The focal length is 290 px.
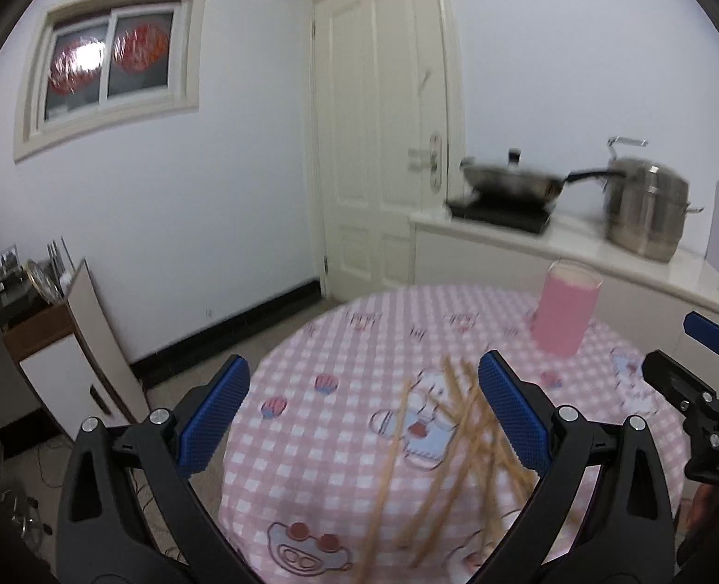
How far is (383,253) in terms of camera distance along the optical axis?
1495 mm

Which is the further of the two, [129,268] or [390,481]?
[129,268]

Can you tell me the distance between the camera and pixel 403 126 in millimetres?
1116

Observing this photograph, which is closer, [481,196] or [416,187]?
[481,196]

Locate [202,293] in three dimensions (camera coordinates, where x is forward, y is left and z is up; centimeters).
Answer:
(139.8, 85.0, -1.8)

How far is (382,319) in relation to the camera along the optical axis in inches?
17.17

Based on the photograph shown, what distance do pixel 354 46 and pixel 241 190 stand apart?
978 millimetres

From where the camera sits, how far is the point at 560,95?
63.1 centimetres

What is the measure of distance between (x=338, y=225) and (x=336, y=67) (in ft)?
3.04

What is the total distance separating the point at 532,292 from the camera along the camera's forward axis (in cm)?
56.6

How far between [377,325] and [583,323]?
0.29 metres

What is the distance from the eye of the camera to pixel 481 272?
0.64 meters

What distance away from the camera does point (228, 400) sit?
0.09 m

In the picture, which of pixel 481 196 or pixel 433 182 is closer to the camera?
pixel 481 196

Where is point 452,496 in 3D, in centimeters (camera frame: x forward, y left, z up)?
(18.5, -7.5, -17.2)

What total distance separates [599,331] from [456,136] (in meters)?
0.93

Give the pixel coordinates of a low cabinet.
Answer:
(70, 355)

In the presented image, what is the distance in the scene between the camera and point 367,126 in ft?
4.08
